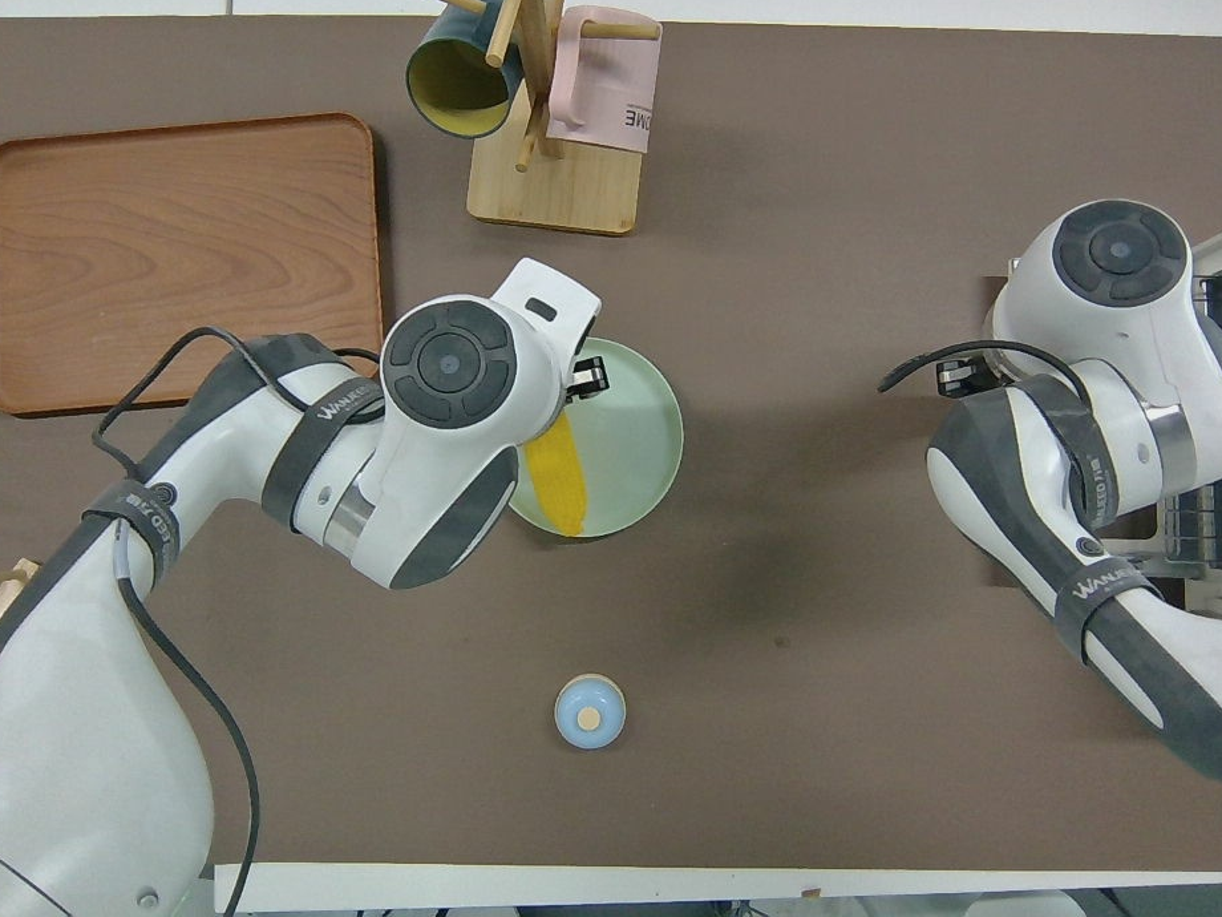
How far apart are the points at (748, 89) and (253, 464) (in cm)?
61.5
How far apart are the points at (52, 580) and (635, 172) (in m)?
0.616
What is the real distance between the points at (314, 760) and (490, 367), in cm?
52.8
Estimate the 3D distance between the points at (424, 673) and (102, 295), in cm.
46.4
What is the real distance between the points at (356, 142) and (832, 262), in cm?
47.1
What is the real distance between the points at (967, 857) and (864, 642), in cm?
20.9
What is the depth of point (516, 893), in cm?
81.7
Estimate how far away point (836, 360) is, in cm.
86.0
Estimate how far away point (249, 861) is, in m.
0.808
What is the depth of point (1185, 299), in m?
0.502
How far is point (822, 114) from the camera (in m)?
0.884
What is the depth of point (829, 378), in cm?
85.5
